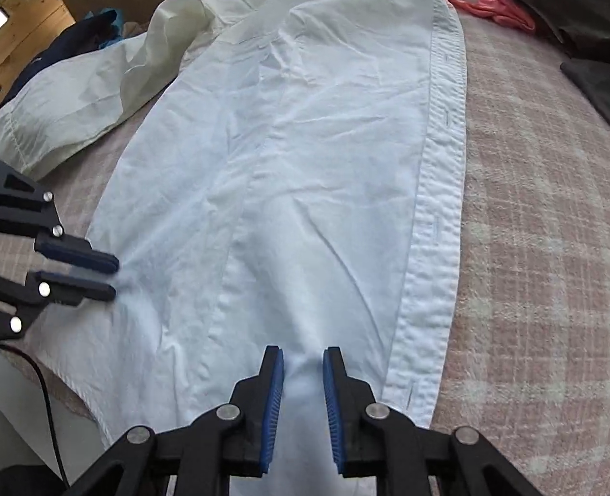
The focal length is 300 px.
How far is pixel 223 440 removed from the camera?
59 millimetres

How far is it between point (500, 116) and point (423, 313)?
0.494ft

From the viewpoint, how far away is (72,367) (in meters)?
0.134

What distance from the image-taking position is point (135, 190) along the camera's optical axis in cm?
17.4

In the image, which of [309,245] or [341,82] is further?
[341,82]

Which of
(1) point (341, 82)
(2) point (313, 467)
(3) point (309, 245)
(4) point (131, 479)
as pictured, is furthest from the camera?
(1) point (341, 82)

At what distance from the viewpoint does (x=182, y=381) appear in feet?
0.389

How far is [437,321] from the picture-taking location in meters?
0.113

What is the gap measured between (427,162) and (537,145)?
3.57 inches

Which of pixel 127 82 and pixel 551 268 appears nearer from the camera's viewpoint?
pixel 551 268

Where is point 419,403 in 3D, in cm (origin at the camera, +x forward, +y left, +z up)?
(10.1, -4.7, -6.1)

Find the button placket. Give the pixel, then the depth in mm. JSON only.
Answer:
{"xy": [438, 226], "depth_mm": 131}

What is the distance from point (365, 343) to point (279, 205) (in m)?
0.075

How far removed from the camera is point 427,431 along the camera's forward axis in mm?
62

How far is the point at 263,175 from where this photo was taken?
0.153 m

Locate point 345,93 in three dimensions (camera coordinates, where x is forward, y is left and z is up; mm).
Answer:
(175, -26, 102)

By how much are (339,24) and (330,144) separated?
14.8cm

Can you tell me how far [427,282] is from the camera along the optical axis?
12.0 cm
